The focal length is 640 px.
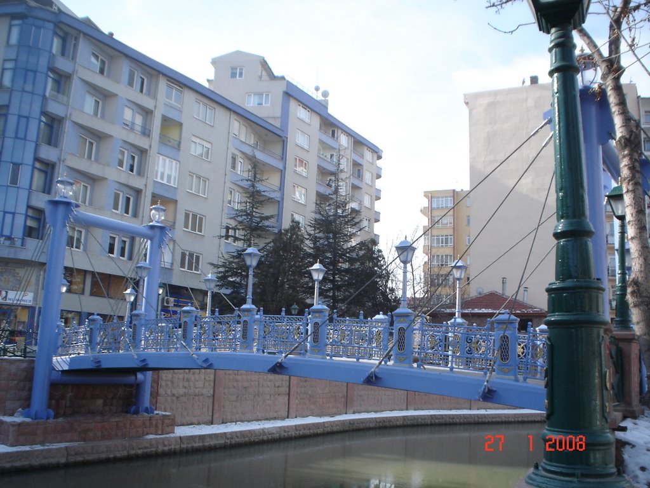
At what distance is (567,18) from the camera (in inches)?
144

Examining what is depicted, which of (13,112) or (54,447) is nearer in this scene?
(54,447)

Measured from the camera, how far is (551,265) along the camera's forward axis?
3180 centimetres

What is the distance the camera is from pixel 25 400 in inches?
558

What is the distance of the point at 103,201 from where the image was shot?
25.2m

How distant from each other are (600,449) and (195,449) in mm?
14213

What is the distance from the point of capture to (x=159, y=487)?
12414 mm

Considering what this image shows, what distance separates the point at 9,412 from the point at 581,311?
1376 centimetres

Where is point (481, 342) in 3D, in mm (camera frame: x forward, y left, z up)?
(8438, -2077, -1310)

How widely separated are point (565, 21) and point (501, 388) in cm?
525

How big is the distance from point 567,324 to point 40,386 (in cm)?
1321

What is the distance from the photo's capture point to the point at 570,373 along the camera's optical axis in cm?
328

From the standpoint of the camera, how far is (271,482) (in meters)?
13.7

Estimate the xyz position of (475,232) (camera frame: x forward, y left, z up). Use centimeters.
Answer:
(3556, -844, 66)

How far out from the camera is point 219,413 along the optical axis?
740 inches

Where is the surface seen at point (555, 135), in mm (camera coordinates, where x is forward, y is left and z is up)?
(3627, -1317, 621)

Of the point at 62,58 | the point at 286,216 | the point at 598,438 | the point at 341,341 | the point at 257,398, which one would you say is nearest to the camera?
the point at 598,438

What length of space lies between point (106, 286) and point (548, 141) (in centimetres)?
2059

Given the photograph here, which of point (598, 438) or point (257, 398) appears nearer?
point (598, 438)

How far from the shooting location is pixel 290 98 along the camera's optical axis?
3672 centimetres

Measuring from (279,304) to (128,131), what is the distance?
9.76 metres

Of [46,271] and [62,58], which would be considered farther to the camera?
[62,58]

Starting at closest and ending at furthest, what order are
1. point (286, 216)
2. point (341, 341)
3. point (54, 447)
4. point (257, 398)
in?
1. point (341, 341)
2. point (54, 447)
3. point (257, 398)
4. point (286, 216)
